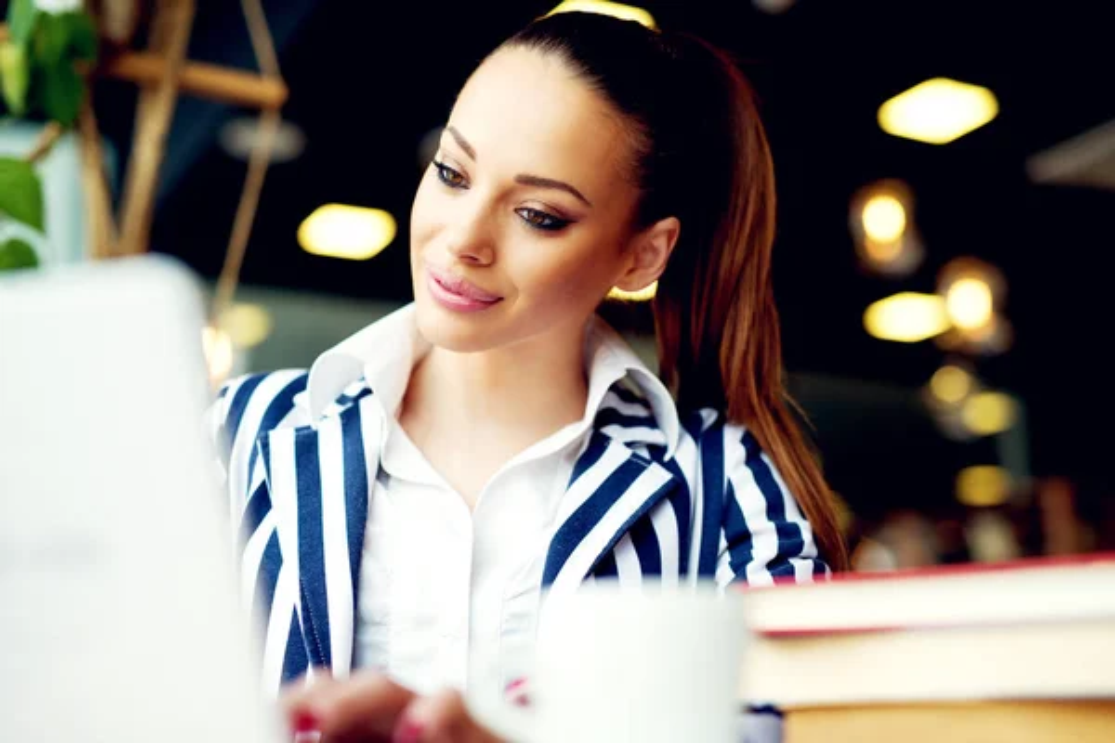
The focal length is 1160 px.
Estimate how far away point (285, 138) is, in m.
4.688
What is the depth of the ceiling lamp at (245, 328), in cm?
674.6
